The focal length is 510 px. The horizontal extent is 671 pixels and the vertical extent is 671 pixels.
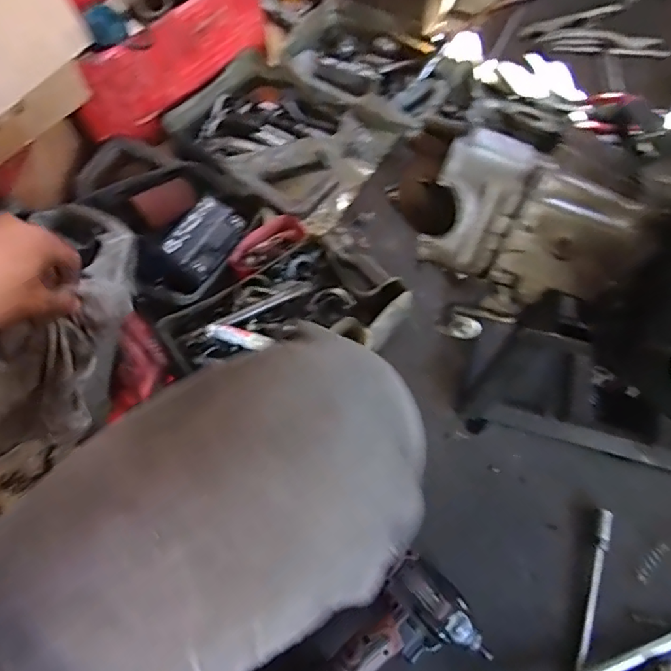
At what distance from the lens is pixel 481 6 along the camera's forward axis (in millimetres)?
1107

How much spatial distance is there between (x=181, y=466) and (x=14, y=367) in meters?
0.34

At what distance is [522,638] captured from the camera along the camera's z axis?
0.62 meters

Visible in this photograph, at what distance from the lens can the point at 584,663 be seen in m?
0.61

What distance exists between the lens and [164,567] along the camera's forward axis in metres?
0.24

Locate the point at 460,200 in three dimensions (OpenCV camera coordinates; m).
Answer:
(0.087, -0.095, 0.360)

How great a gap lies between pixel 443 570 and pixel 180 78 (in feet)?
2.80

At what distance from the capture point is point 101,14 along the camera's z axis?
2.298 feet

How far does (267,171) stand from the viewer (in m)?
0.86

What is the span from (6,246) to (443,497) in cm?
59.2

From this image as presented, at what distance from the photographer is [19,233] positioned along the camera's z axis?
1.296ft

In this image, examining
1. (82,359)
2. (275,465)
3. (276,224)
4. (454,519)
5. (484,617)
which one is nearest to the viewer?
(275,465)

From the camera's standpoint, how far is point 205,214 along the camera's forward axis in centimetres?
72.9

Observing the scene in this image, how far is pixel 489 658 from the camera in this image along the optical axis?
23.68 inches

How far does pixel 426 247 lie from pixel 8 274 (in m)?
0.31

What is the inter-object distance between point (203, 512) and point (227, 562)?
0.03 m

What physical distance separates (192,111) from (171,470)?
799mm

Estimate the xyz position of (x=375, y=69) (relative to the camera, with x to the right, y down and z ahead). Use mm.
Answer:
(77, -509, 983)

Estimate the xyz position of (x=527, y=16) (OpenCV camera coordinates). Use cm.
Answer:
(39.4, -65.6, 105.4)

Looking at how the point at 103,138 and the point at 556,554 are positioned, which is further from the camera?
the point at 103,138

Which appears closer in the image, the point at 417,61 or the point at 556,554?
the point at 556,554

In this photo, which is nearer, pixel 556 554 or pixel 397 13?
pixel 556 554

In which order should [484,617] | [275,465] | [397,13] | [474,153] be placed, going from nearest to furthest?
[275,465]
[474,153]
[484,617]
[397,13]
